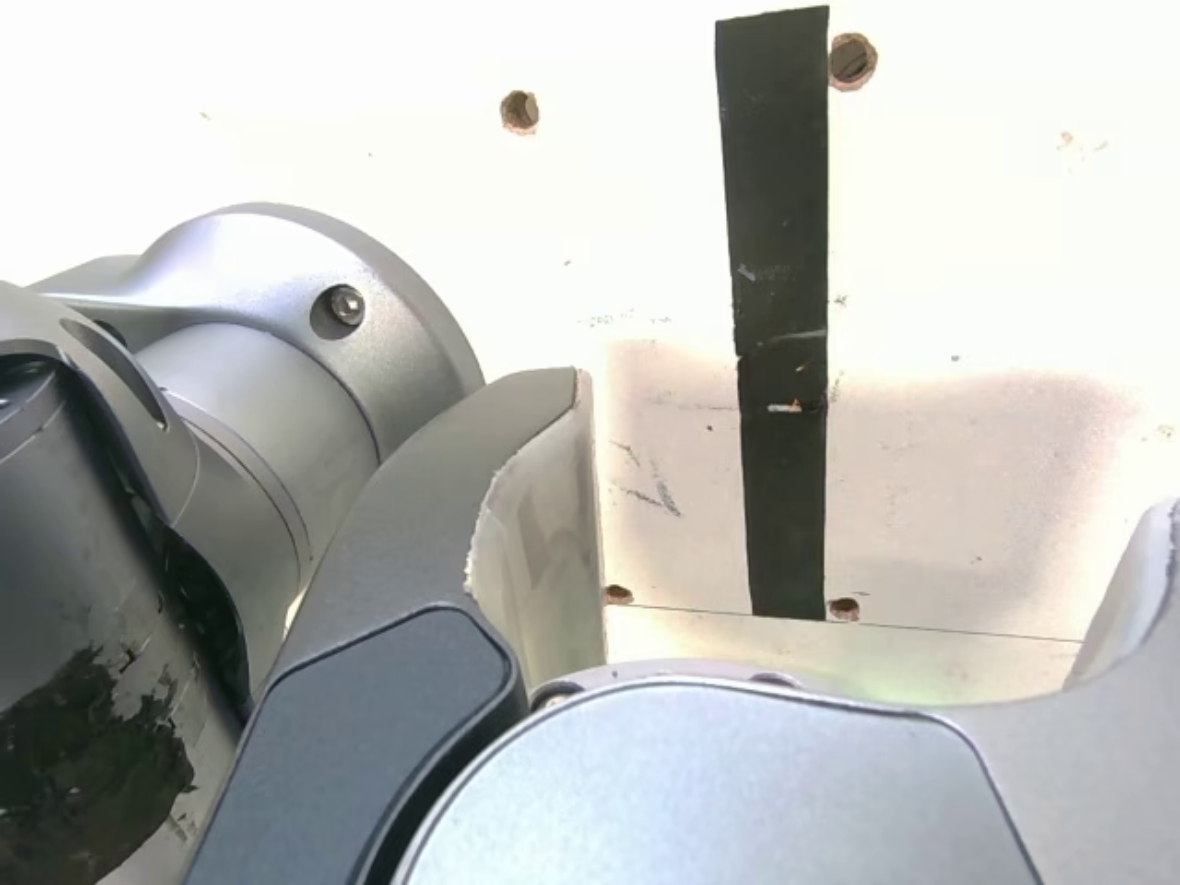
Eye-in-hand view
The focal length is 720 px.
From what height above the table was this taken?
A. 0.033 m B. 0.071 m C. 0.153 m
C

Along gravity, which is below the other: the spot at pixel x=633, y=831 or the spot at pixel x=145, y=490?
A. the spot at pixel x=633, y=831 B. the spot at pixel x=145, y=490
B

